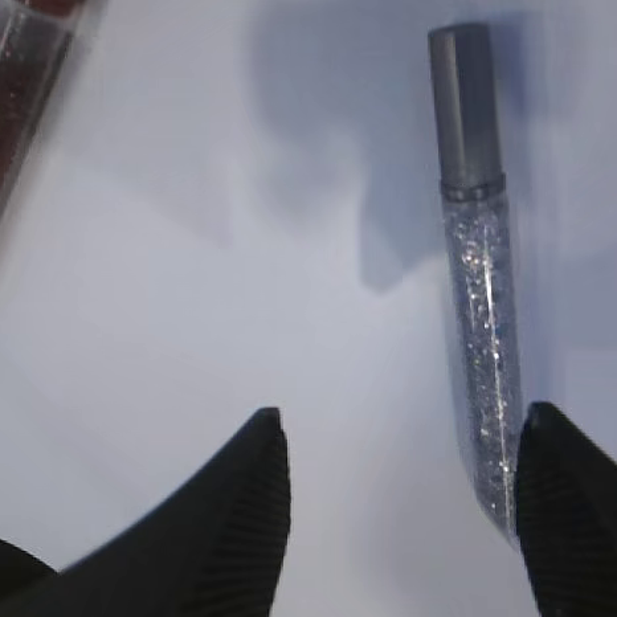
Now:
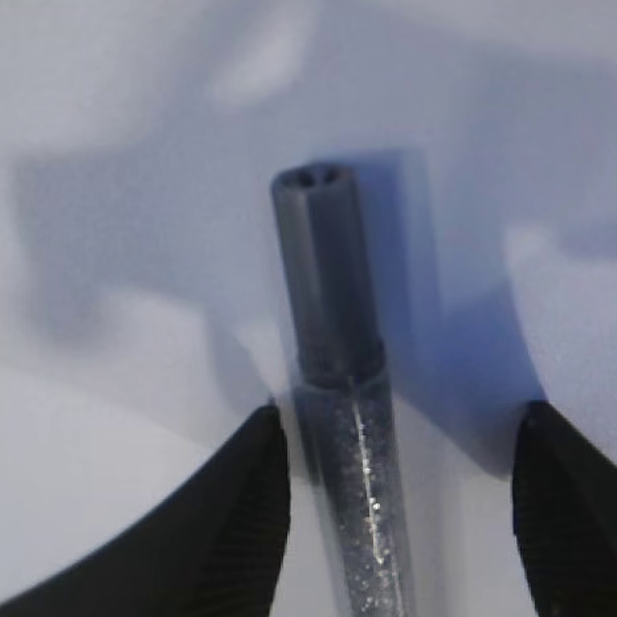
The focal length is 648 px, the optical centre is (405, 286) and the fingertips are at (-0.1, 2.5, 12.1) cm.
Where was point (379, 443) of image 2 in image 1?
[500, 252]
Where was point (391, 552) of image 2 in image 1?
[503, 357]
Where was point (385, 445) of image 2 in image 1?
[505, 256]
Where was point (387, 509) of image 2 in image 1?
[502, 316]
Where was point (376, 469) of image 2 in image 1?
[496, 276]
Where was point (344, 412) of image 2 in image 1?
[473, 222]
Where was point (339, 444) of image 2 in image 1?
[468, 248]
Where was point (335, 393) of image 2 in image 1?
[467, 206]
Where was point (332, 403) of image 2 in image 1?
[464, 214]
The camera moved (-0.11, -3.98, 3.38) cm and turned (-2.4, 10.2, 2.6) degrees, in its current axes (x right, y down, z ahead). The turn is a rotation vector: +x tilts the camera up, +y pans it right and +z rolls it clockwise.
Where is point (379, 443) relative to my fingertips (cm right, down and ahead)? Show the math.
Same point in image 1: (500, 252)
Lens distortion: small
With the camera's turn undone = (500, 252) rotated by (2.4, -10.2, -2.6) degrees = (382, 223)
Disparity in y = 223 − 443 = -220 px
Pixels from centre = 223 − 286 = -63 px
Depth = (focal length × move down − pixels from centre × move ahead) ÷ disparity = (648 × (-3.98) − (-63) × 3.38) ÷ (-220) = (-2579.04 − (-212.94)) ÷ (-220) = -2366.1 ÷ (-220) = 10.8 cm
Right of the camera = (x − centre x) × depth ÷ focal length = (379 − 405) × 10.8 ÷ 648 = -0.4 cm
Down from the camera = (y − centre y) × depth ÷ focal length = (443 − 286) × 10.8 ÷ 648 = 2.6 cm
From the fingertips = (right, down, depth) − fingertips = (-0.4, 2.6, 10.8) − (-0.1, 2.5, 12.1) = (-0.3, 0.1, -1.3) cm
Between the fingers? yes
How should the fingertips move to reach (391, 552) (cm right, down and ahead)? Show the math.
Same point in image 1: (503, 357)
Lens distortion: small
With the camera's turn undone = (503, 357) rotated by (2.4, -10.2, -2.6) degrees = (389, 327)
Disparity in y = 327 − 552 = -225 px
Pixels from centre = 327 − 286 = 41 px
Depth = (focal length × move down − pixels from centre × move ahead) ÷ disparity = (648 × (-3.98) − 41 × 3.38) ÷ (-225) = (-2579.04 − 138.58) ÷ (-225) = -2717.62 ÷ (-225) = 12.1 cm
Right of the camera = (x − centre x) × depth ÷ focal length = (391 − 405) × 12.1 ÷ 648 = -0.3 cm
Down from the camera = (y − centre y) × depth ÷ focal length = (552 − 286) × 12.1 ÷ 648 = 5.0 cm
From the fingertips = (right, down, depth) − fingertips = (-0.3, 5.0, 12.1) − (-0.1, 2.5, 12.1) = (-0.2, 2.5, 0.0) cm
Between the fingers? no
